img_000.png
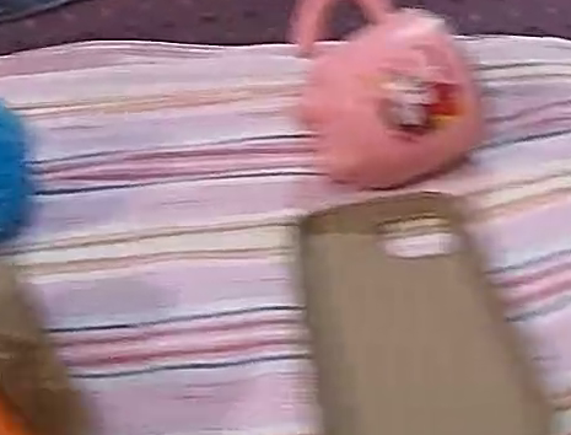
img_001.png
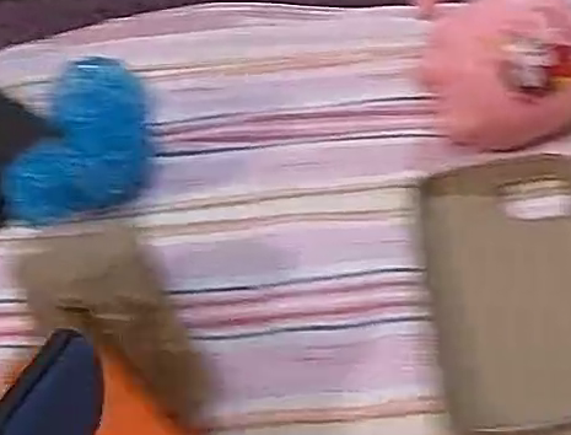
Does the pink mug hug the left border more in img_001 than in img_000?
no

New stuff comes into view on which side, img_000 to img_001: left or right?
left

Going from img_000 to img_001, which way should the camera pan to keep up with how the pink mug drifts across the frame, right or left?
right

